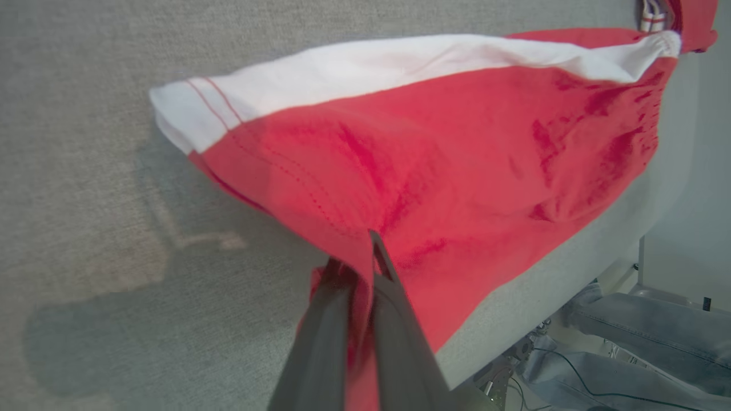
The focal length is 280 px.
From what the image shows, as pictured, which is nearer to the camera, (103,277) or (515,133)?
(103,277)

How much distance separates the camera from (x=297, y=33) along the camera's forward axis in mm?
132

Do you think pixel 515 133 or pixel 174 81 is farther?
pixel 515 133

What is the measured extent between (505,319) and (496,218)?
125mm

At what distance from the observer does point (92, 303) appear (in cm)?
10.4

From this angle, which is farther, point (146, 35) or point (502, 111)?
point (502, 111)

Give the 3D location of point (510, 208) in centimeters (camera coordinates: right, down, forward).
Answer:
(10.6, -0.7, 20.4)

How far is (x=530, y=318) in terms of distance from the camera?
0.292m

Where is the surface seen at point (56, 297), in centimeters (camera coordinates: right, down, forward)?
(-11.4, 2.9, 9.8)

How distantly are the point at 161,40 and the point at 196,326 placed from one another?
0.120 meters

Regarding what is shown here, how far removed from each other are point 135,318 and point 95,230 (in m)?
0.038

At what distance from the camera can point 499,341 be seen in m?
0.273

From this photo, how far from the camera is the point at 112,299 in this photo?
0.107 metres

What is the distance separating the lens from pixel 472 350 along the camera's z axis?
25.5 cm

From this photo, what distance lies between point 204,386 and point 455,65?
0.716 feet

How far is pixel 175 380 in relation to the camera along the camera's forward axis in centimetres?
12.2

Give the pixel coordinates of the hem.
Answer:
[354,245]

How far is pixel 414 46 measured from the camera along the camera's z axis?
0.151 m
